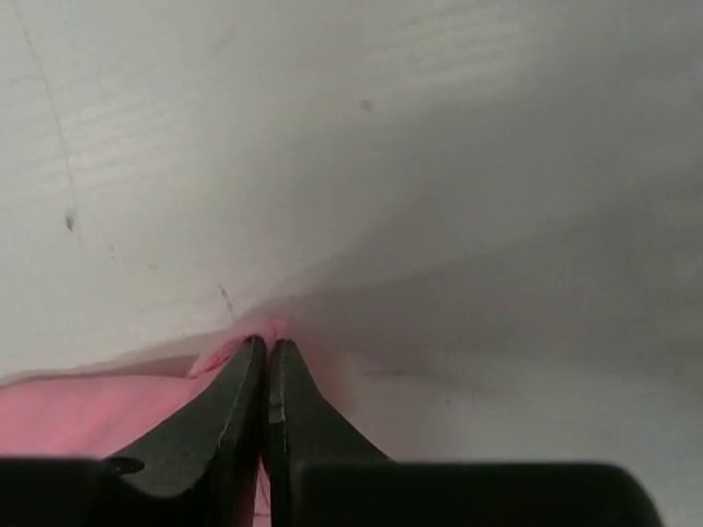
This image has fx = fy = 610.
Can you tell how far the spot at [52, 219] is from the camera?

16.8 centimetres

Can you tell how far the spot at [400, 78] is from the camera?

12.7 centimetres

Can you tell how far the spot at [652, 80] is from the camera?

11.5 centimetres

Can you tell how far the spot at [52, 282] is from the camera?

17.7 centimetres

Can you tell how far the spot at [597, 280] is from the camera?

13.1 centimetres

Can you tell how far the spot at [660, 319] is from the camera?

13.1 centimetres

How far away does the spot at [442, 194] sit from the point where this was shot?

13.4 centimetres

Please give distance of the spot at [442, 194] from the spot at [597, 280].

3.6 centimetres

